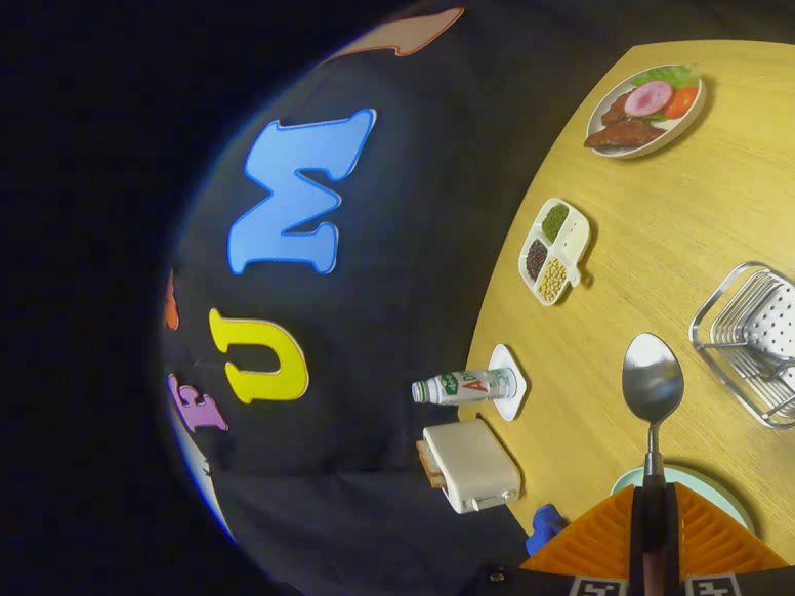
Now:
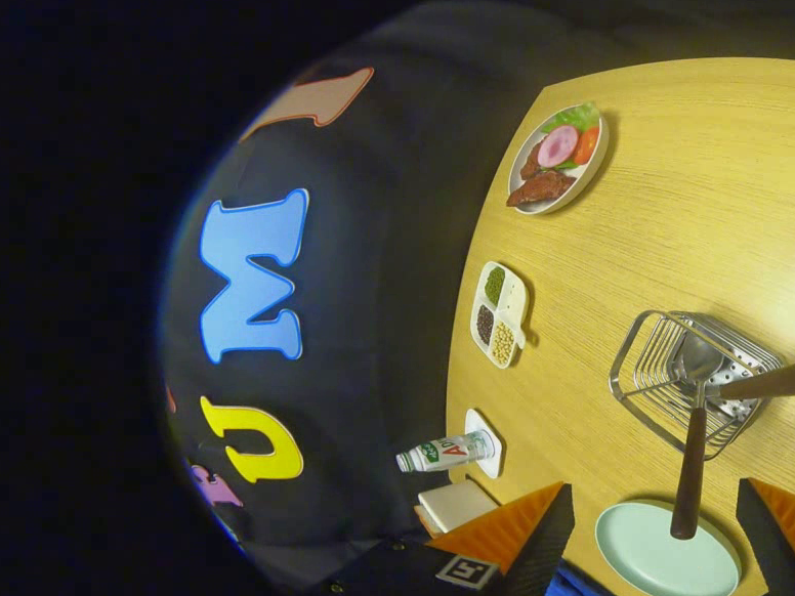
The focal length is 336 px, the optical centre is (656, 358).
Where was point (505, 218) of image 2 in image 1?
[577, 159]
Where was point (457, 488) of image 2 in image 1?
[465, 427]
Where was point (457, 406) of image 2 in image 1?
[485, 339]
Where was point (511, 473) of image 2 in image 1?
[528, 417]
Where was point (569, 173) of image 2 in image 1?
[657, 125]
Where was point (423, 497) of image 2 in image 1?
[428, 432]
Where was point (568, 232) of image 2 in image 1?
[646, 180]
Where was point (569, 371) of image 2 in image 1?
[620, 319]
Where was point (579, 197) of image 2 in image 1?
[665, 148]
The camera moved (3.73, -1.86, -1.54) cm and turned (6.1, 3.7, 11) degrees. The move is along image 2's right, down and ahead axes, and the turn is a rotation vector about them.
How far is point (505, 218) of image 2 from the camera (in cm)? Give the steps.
Same point in image 1: (577, 159)
Lens distortion: too large to triangulate
Estimated depth: about 51.2 cm
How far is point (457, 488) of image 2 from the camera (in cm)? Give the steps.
Same point in image 1: (465, 427)
Lens distortion: too large to triangulate
Estimated depth: about 61.7 cm
